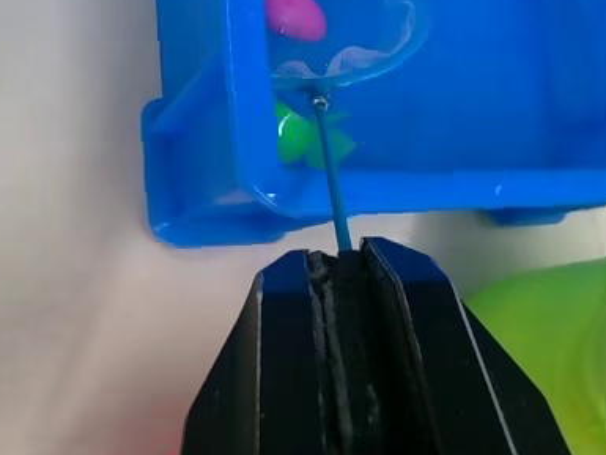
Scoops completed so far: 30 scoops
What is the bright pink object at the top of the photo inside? The bright pink object is inside the blue plastic container.
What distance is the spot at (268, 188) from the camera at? Around 132 millimeters.
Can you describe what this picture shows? A dark gripper holds a thin rod reaching over a blue plastic container with small pink and green objects in it, on a pale surface with a lime-green object at the right.
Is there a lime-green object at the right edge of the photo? Yes, there is a lime-green object at the lower right edge.
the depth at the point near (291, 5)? Around 215 millimeters.
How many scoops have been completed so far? 30 scoops
